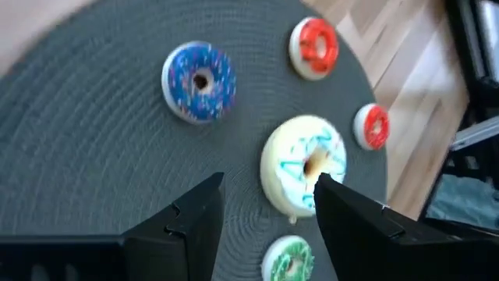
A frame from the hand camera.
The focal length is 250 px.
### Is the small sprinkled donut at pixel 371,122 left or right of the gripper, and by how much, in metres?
Roughly 0.118 m right for the small sprinkled donut at pixel 371,122.

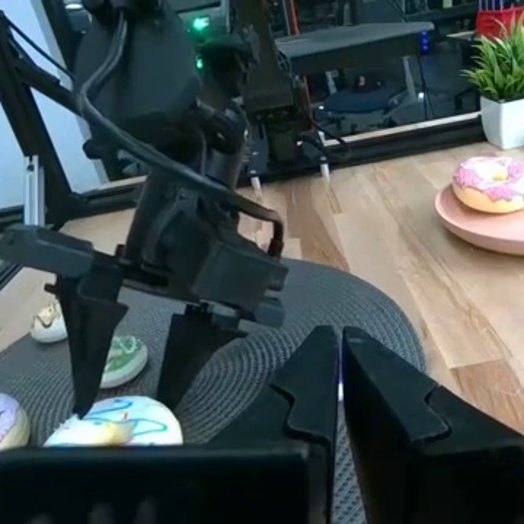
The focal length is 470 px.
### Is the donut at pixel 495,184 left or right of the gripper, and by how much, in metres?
Roughly 0.190 m right for the donut at pixel 495,184.

